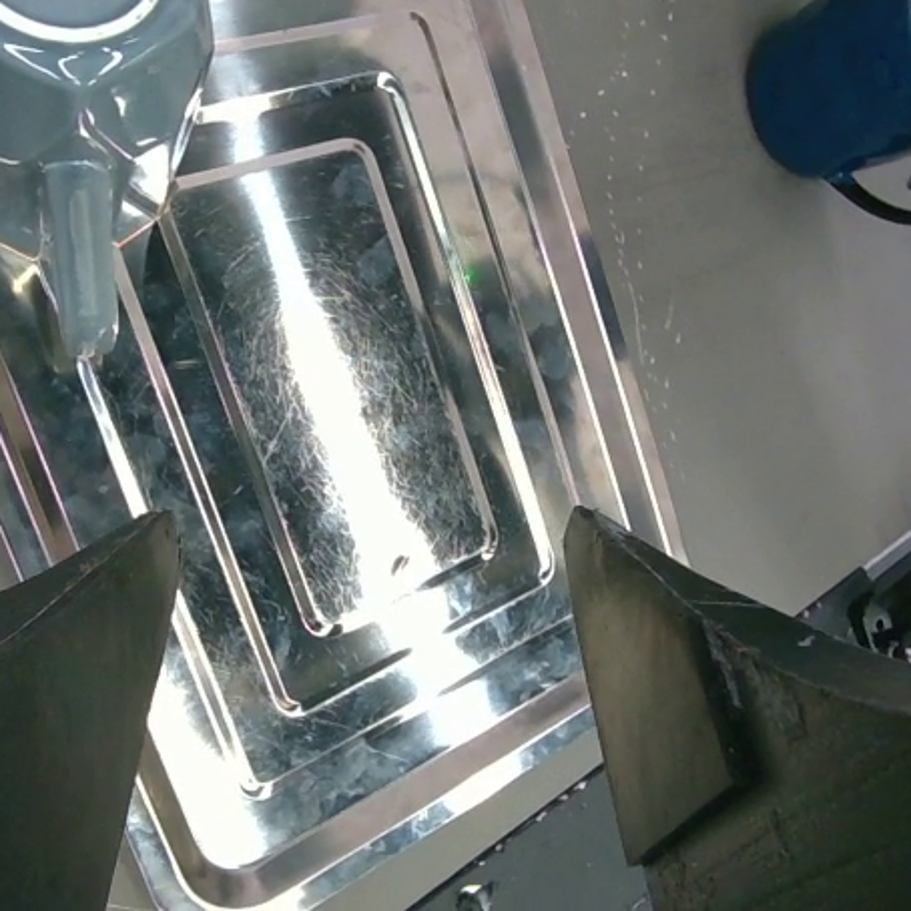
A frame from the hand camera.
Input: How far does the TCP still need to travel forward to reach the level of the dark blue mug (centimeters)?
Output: 25.1
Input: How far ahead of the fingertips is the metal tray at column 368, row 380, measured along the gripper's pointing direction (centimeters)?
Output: 13.1
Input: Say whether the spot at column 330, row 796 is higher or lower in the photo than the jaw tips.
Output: lower
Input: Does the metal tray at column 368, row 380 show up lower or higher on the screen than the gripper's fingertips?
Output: higher
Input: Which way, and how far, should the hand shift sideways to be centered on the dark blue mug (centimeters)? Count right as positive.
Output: 21.7
